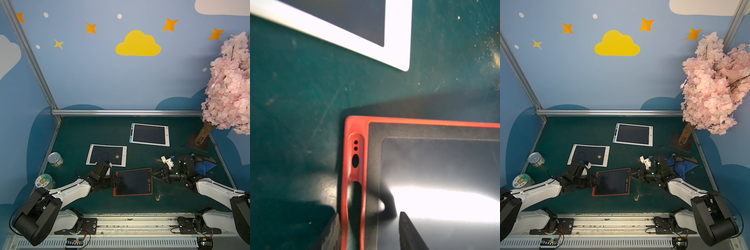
Give an estimate of the distance between the red drawing tablet seen at [475, 164] and the green table mat seen at [259, 129]. Answer in millimetres. Leave out the unit. 149
Give an estimate of the distance between the spot at [318, 145] and the spot at [432, 140]. Answer in millimetres. Leave out the unit. 78
Give an estimate of the distance between the spot at [412, 69] and the spot at [379, 209]. Answer in millimetres. Leave out the unit. 107
Give an estimate of the distance between the spot at [360, 110] and the spot at [363, 167]. Answer in millimetres. Leave out the unit. 36
